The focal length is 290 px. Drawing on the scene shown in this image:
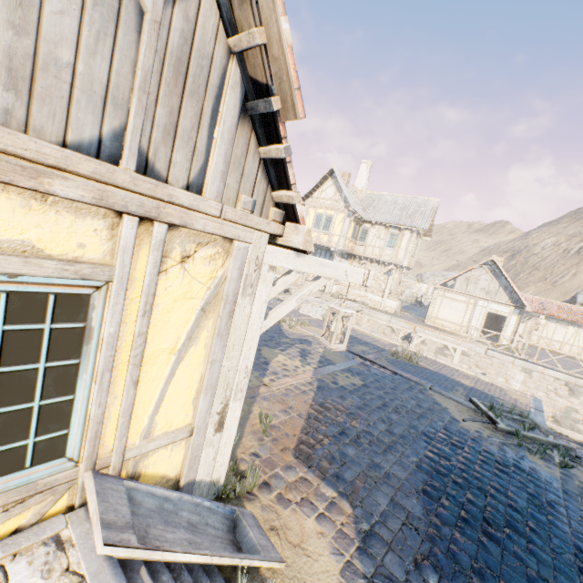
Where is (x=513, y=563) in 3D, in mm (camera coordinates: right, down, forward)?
(2617, 3208, 3439)

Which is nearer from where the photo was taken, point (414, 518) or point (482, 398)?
point (414, 518)

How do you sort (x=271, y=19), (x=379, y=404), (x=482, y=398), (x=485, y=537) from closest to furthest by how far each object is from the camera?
(x=271, y=19) → (x=485, y=537) → (x=379, y=404) → (x=482, y=398)

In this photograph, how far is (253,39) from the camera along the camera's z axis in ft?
6.30

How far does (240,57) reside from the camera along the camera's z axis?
211 centimetres

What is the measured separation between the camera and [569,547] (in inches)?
153

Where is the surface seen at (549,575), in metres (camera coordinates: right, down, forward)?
(3.02, 3.32, 3.41)

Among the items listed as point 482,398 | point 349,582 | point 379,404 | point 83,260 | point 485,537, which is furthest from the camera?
point 482,398

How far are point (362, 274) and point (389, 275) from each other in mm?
22546

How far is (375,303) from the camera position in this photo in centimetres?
2509

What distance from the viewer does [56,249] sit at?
1644 millimetres

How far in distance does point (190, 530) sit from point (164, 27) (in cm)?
370

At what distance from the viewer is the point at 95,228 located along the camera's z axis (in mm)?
1752

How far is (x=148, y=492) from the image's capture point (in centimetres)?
236

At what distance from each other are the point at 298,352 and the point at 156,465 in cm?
645

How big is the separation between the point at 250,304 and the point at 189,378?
867 millimetres

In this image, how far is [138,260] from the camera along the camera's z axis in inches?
78.3

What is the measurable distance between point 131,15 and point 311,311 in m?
14.0

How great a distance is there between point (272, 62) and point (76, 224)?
5.56ft

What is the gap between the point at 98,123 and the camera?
1.65 m

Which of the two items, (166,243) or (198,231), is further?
(198,231)

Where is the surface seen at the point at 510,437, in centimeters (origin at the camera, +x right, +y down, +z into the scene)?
(506, 338, 673)

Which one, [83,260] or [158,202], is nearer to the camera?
[83,260]
